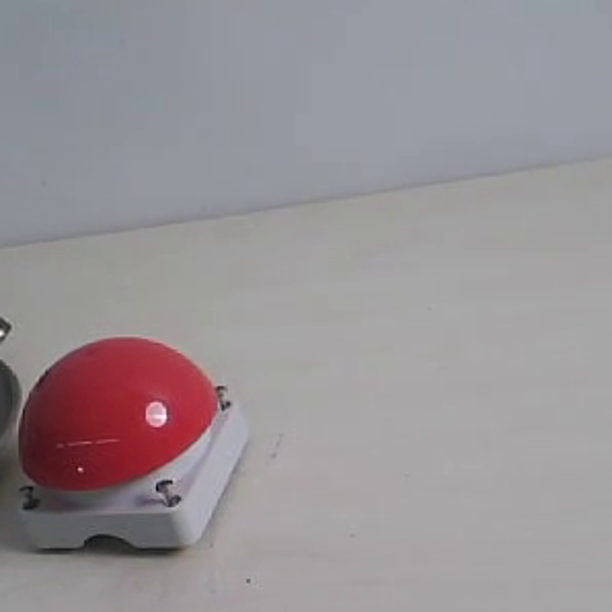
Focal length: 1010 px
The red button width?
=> 8.9 cm.
